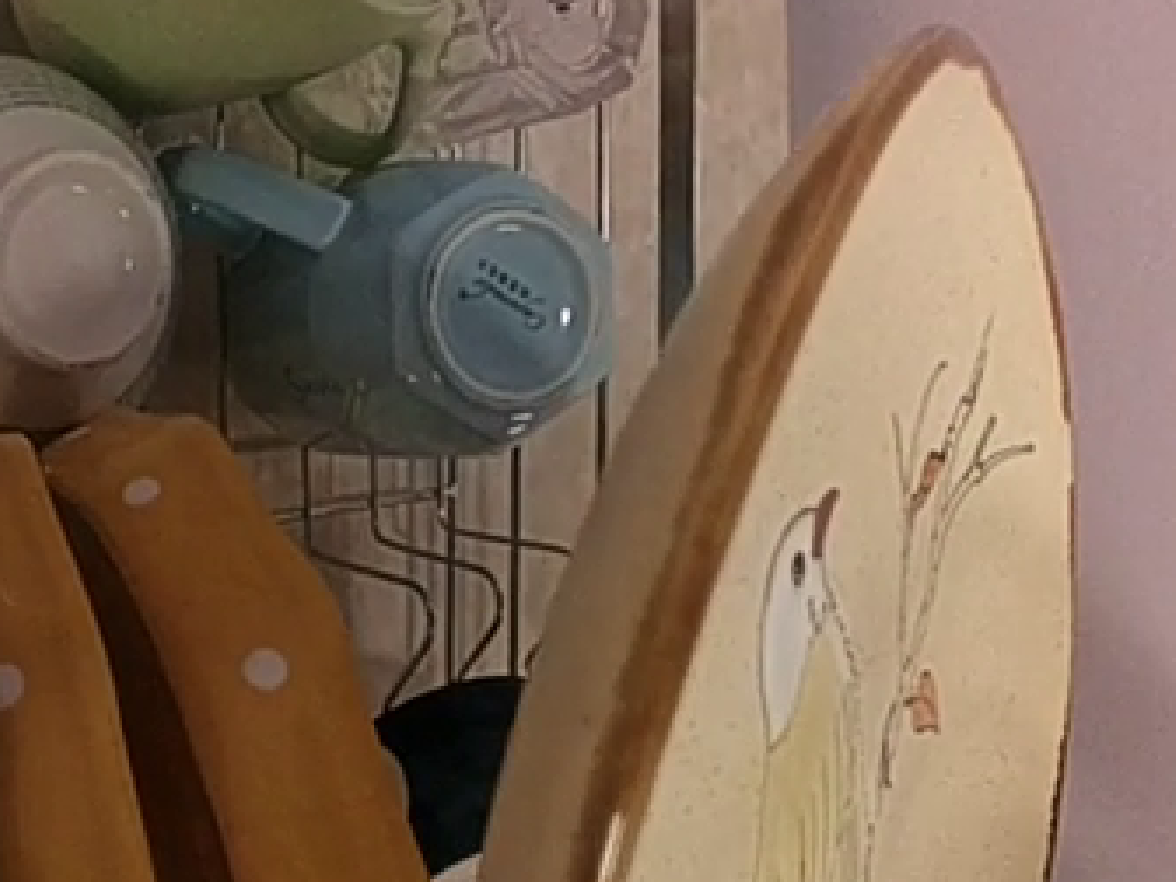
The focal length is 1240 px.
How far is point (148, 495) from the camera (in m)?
0.207
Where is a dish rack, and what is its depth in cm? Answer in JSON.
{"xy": [439, 554], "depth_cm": 46.9}
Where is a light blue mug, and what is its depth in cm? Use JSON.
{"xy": [418, 309], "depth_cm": 27.1}
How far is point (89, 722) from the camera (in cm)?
15.7
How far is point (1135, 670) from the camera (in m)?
0.649
